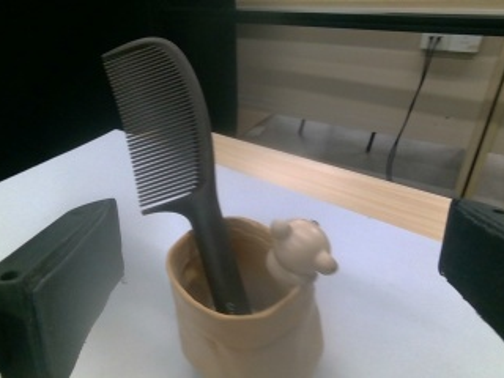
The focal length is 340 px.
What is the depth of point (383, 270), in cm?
26.1
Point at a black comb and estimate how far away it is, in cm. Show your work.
Location: (158, 96)
Endpoints: (137, 190), (213, 171)
Span in pixels = √((213 - 137)² + (190 - 171)²) = 78 px
True span ≈ 4.6 cm
Distance = focal length × true span / span in pixels = 340 × 4.6 / 78 = 20.1 cm
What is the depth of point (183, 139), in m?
0.196
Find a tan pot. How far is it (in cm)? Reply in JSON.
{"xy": [263, 344], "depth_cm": 15.4}
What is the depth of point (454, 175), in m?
1.529
